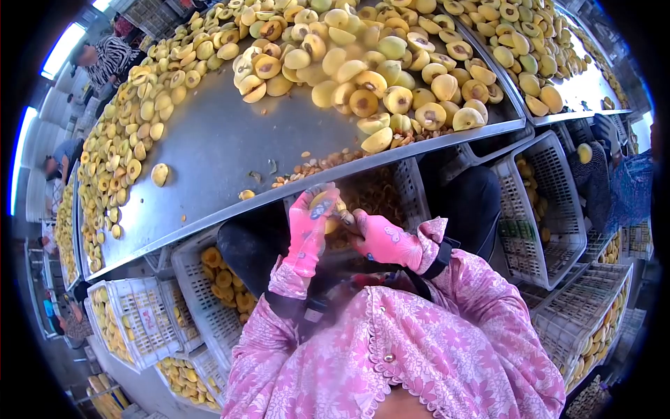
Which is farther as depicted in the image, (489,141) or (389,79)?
(489,141)

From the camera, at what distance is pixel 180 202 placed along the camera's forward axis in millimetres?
492

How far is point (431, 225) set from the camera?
30.4 centimetres

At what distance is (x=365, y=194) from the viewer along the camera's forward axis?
749mm

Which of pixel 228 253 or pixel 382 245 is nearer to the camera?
pixel 382 245

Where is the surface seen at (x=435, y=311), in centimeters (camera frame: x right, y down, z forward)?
(13.8, 14.3, 26.2)

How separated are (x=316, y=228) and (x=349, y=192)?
46.4cm

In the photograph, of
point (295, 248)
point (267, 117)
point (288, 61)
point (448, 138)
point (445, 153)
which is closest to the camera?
point (295, 248)

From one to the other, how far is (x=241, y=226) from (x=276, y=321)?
22.1 cm

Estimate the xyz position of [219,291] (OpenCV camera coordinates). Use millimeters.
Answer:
(-493, 331, 740)

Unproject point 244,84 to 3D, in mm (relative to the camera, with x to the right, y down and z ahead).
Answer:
(-238, -316, 428)

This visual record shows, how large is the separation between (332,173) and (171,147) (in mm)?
593

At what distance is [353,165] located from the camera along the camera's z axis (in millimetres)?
376

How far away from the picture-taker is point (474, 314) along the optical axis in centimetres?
26.9

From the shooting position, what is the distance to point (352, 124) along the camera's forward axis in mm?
433

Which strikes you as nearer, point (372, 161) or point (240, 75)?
point (372, 161)

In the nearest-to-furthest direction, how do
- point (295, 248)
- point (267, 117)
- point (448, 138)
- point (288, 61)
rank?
point (295, 248)
point (448, 138)
point (288, 61)
point (267, 117)

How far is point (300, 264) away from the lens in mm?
300

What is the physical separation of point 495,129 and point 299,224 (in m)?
0.436

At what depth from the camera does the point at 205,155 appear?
494mm

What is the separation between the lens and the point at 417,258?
28.8 centimetres

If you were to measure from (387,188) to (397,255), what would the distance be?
0.482m

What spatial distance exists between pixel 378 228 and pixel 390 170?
52.1 centimetres
